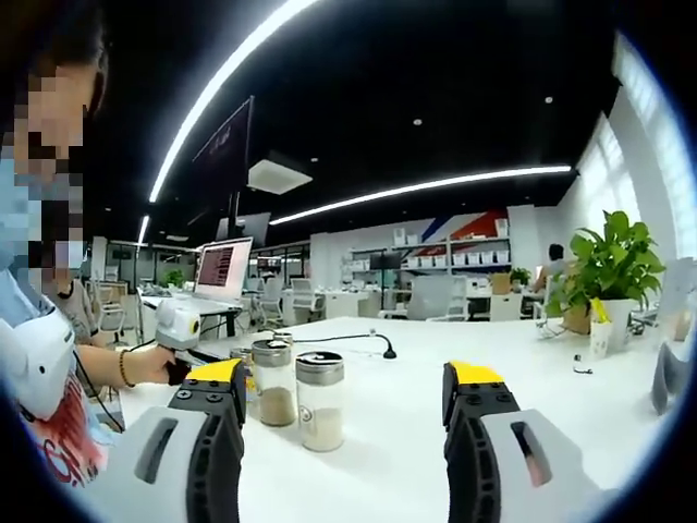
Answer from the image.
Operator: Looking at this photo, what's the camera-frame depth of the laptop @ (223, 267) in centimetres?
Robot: Approximately 80 centimetres.
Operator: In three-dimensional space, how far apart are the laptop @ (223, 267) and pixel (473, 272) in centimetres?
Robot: It's about 487 centimetres.
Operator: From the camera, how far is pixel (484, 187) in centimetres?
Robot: Roughly 392 centimetres from the viewpoint.
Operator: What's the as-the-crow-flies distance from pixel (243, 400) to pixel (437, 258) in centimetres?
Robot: I get 534 centimetres.
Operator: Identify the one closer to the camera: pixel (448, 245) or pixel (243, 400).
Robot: Looks like pixel (243, 400).
